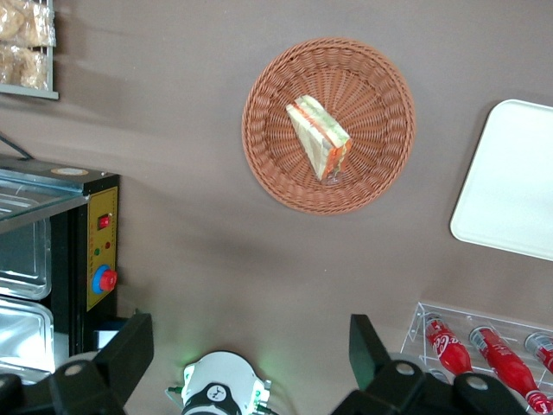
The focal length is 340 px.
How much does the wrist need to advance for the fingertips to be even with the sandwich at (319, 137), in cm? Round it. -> 37 cm
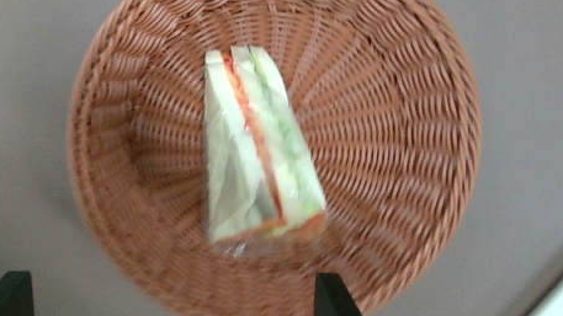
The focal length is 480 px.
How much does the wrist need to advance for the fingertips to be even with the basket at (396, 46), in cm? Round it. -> 20 cm
